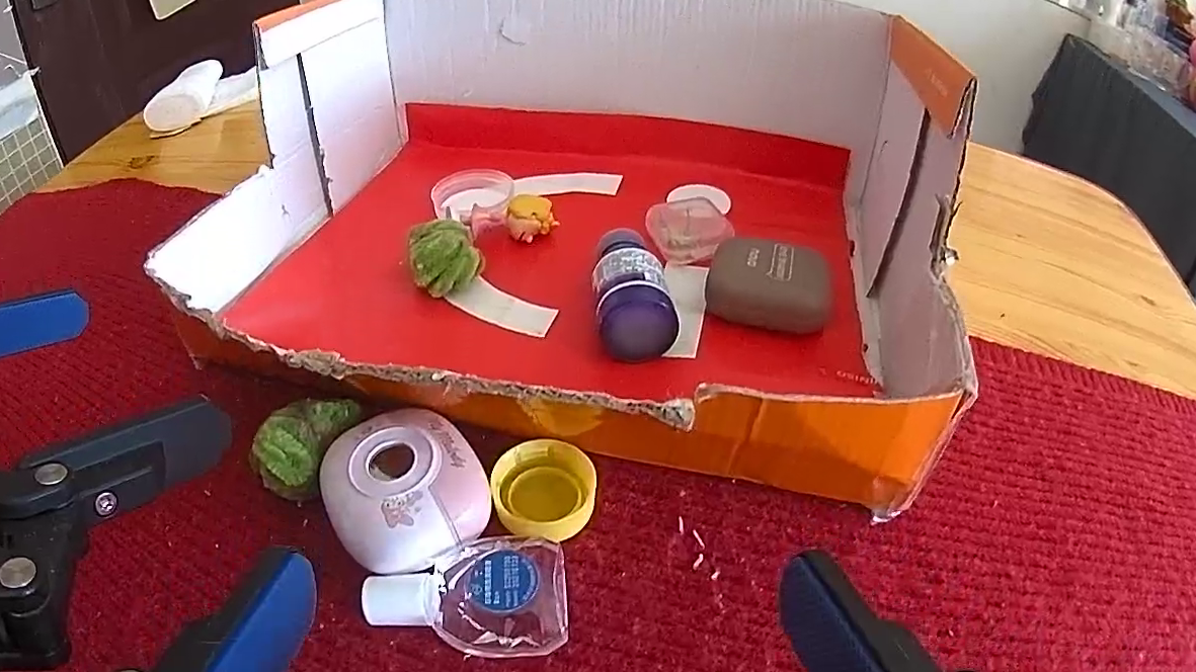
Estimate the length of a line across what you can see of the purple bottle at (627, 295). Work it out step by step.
Actual span ~ 2.5 cm
Opposite edges: (594, 299), (668, 292)
Span in pixels = sqrt((668 - 594)**2 + (299 - 292)**2) = 74 px
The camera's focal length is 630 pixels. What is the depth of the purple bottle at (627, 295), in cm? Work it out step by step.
Depth = focal length * actual span / span in pixels = 630 * 2.5 / 74 = 21.3 cm
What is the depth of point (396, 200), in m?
0.31
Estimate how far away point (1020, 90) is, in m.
0.95
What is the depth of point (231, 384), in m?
0.23
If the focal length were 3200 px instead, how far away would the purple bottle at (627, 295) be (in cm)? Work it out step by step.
Depth = focal length * actual span / span in pixels = 3200 * 2.5 / 74 = 108.1 cm
